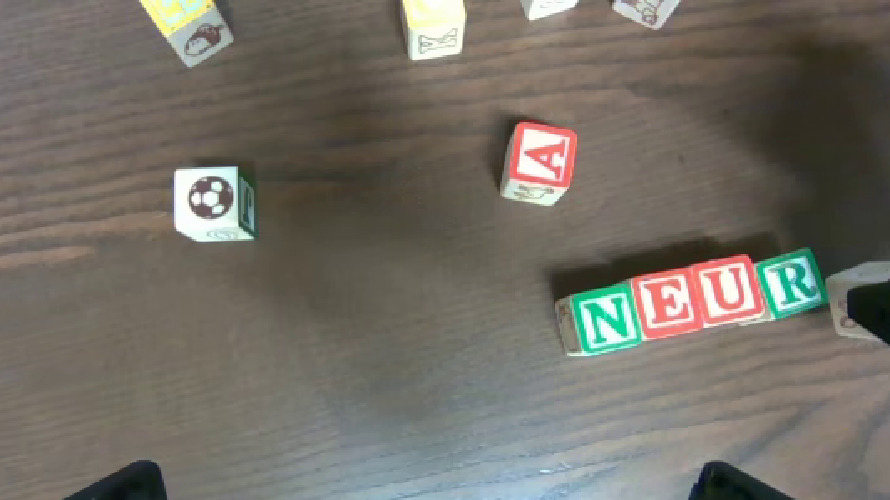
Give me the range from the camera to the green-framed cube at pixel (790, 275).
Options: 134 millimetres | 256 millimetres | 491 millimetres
256 millimetres
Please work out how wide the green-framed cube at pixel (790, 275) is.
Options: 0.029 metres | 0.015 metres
0.029 metres
